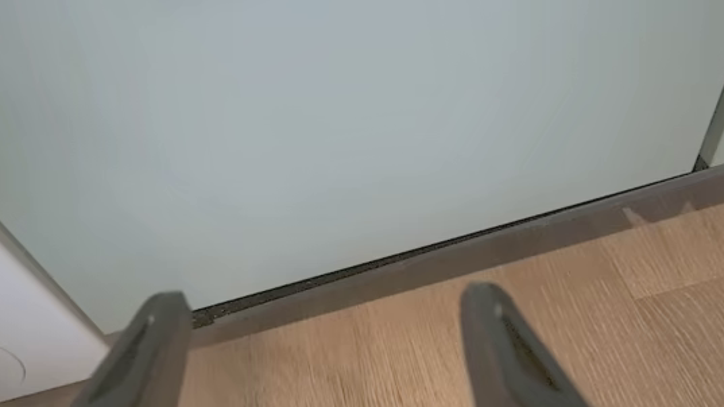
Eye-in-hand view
Question: Can you tell me which is farther away, the spot at (664, 295) or the pale-green cupboard near (343, 10)?
Answer: It would be the spot at (664, 295).

Question: Quick one: depth of the spot at (585, 275) (mm)?
Answer: 527 mm, roughly.

Question: how far between the spot at (47, 302) and the pale-green cupboard near (343, 10)
Give it in mm.
Answer: Somewhere around 262 mm.

Question: Does the camera see the spot at (132, 403) at a greater distance than the spot at (550, 252)? Reply YES or NO.
Answer: NO

Question: Is it the spot at (413, 301) or the spot at (47, 302) that's farther from the camera?
Answer: The spot at (413, 301) is further.

